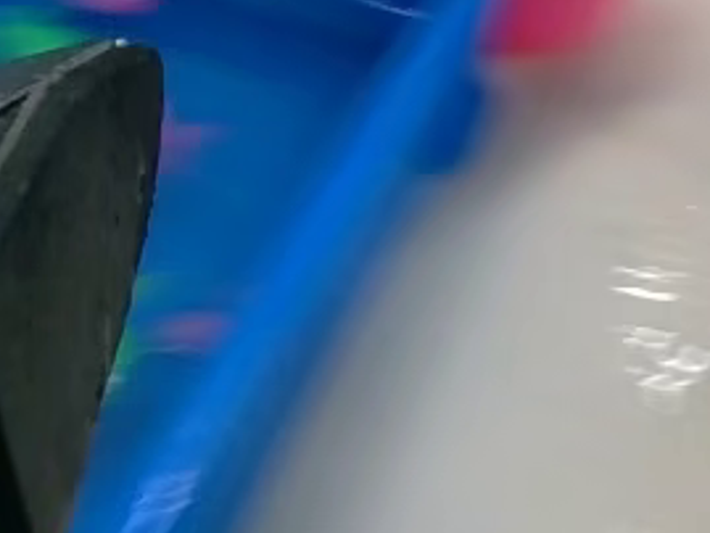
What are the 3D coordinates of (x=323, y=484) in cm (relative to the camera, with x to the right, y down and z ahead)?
(-0.7, 4.9, 24.8)

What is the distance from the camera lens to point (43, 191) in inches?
2.75

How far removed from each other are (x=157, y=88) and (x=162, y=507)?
0.089 metres

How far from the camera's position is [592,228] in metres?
0.308

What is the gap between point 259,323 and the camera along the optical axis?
19.2 centimetres

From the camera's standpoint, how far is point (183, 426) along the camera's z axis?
177mm

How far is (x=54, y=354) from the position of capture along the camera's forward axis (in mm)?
73

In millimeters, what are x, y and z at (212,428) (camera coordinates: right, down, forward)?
(-23, 26, 179)

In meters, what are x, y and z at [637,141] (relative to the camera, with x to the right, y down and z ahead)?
(0.093, -0.041, 0.334)

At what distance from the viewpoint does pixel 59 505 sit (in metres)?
0.076

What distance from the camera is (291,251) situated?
20.4 centimetres

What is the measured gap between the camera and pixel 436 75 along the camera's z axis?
0.811ft

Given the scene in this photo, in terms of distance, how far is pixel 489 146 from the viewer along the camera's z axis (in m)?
0.325
